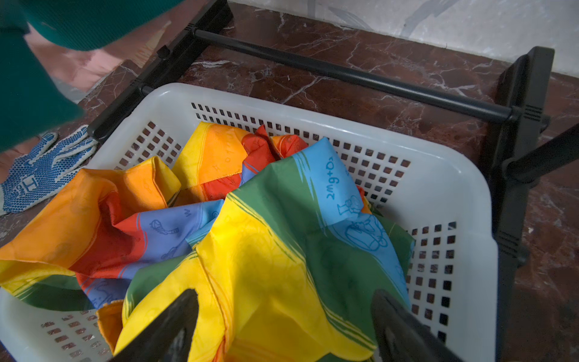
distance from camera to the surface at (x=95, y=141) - 36.9 centimetres
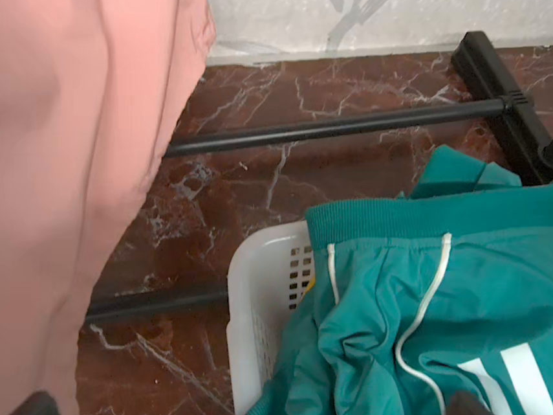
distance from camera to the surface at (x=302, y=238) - 31.8 centimetres
